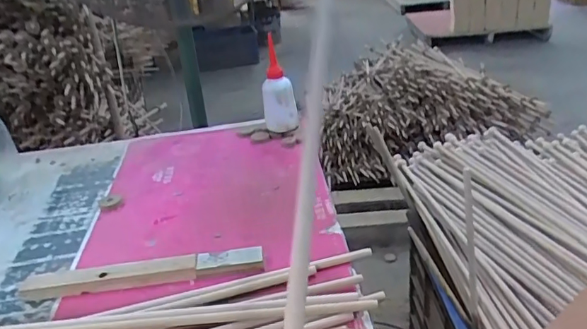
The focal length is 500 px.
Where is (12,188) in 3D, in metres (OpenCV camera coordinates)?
(-0.484, 0.042, 0.866)

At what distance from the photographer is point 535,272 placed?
795mm

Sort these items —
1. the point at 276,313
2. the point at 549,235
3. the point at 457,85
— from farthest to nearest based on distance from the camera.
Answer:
the point at 457,85
the point at 549,235
the point at 276,313

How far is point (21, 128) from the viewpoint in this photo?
1413 mm

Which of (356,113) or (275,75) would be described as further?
(356,113)

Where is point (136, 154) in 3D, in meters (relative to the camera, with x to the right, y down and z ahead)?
(-0.292, -0.018, 0.935)

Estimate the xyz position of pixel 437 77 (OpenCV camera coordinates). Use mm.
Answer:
(507, -308, 1771)

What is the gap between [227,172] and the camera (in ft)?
2.72

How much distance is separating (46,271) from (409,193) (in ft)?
2.26

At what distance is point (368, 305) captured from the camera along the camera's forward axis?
517 millimetres

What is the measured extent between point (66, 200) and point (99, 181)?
2.59 inches

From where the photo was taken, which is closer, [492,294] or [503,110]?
[492,294]

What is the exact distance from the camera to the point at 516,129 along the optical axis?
180.6 centimetres

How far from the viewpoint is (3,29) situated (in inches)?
52.68

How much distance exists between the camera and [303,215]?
0.28 m

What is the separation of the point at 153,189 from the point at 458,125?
3.957 ft

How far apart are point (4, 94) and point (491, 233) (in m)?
1.25

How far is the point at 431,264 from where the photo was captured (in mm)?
737

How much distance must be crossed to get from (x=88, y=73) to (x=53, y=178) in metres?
0.54

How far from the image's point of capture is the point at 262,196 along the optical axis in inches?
30.09

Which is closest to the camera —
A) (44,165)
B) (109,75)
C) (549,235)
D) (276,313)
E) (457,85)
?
(276,313)

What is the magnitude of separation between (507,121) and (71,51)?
142.9 cm

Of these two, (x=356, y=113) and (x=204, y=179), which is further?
(x=356, y=113)
